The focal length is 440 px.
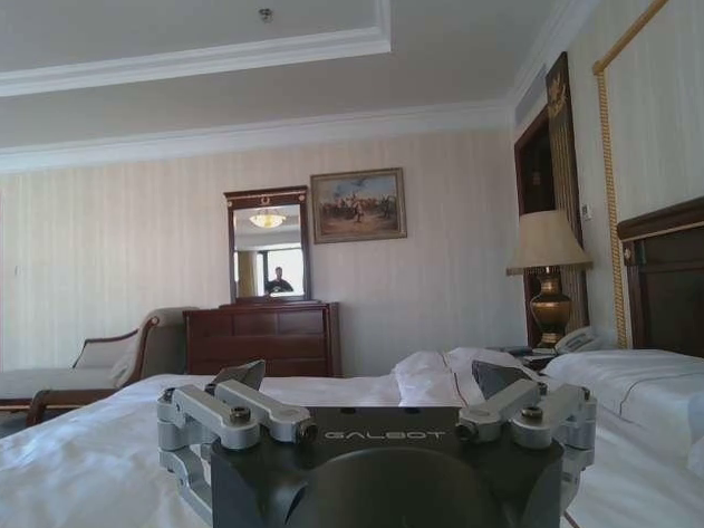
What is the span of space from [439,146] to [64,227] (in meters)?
3.540

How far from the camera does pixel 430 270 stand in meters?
3.702

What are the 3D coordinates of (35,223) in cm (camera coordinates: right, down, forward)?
(-301.8, -38.3, 411.1)

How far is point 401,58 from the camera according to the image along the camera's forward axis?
2960 millimetres

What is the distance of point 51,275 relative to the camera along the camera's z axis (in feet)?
13.335

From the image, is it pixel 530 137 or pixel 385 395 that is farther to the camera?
pixel 530 137

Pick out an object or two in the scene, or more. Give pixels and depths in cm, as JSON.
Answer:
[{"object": "bed", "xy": [98, 456], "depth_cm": 95.1}]

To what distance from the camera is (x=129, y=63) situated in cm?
297.3

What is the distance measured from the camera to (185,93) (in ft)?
10.604

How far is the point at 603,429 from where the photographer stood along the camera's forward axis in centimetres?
106.3

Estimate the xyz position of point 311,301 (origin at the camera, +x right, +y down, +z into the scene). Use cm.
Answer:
(-30.8, 29.2, 337.9)

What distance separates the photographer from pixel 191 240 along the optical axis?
3.951m

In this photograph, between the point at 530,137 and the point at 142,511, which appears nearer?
the point at 142,511

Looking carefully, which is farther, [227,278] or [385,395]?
[227,278]

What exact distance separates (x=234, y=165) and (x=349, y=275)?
1.441 m

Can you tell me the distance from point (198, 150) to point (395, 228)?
194.2 centimetres

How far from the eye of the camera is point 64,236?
4076 millimetres

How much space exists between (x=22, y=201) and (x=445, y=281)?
403.7cm
